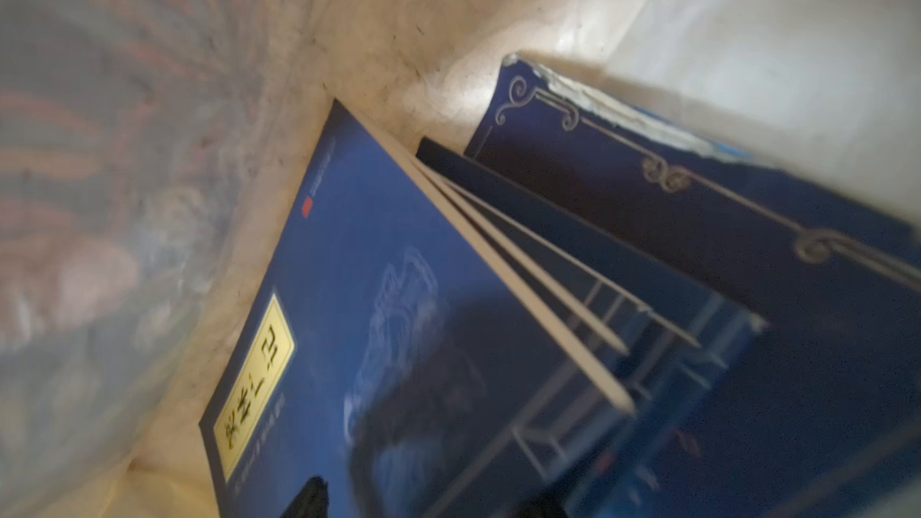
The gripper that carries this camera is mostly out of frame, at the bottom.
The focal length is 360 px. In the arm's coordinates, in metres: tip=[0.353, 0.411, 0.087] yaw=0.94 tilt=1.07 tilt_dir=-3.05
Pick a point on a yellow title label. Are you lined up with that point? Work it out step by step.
Yellow title label: at (258, 383)
Going straight down, the gripper lands at: (425, 496)
Offset right in the picture ≈ -0.087 m
Offset up in the picture ≈ 0.028 m
Picture right, in the arm's axes = (cos(yaw), sin(yaw)) = (cos(0.94), sin(0.94)) = (0.590, 0.808)
Picture up, in the arm's axes = (-sin(yaw), cos(yaw)) = (-0.808, 0.590)
Move = offset right × picture right + offset up × picture up = -0.087 × (0.590, 0.808) + 0.028 × (-0.808, 0.590) = (-0.074, -0.054) m
Target = tip + move = (0.353, 0.411) + (-0.074, -0.054) = (0.279, 0.357) m
Length of the move = √((-0.074)² + (-0.054)²) = 0.092 m
Lined up (within 0.02 m)? 0.092 ≥ 0.02, so no
